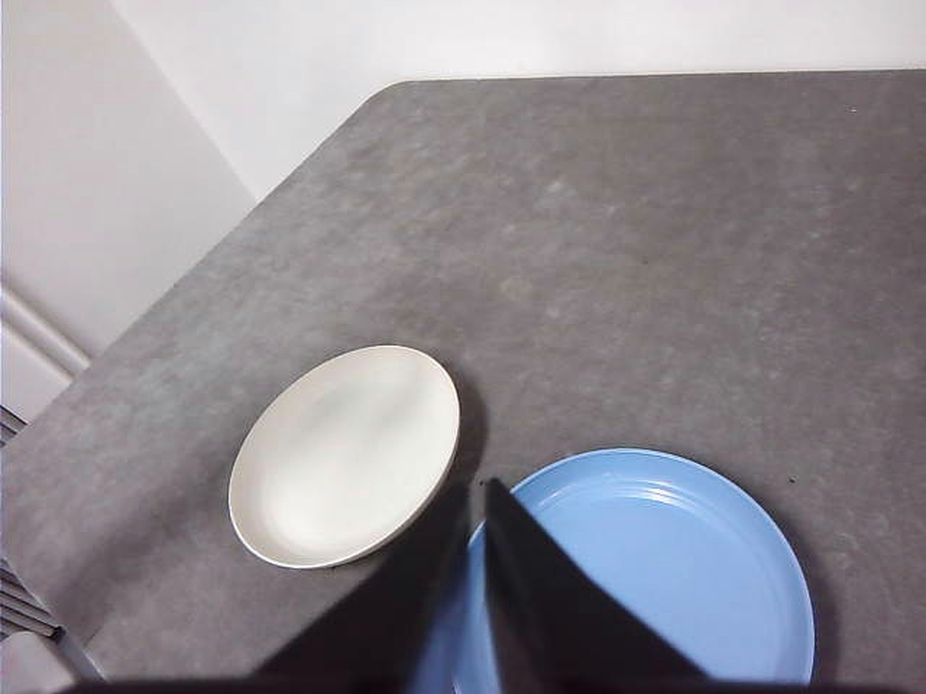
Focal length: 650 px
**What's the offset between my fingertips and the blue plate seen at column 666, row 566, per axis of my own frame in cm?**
right: 11.3 centimeters, then down: 19.1 centimeters, then forward: 21.0 centimeters

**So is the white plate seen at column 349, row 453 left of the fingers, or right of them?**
left

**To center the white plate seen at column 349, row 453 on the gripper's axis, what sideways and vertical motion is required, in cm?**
left: 10.3 centimeters, then down: 20.5 centimeters

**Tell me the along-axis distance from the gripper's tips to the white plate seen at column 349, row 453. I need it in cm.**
36.3 centimeters

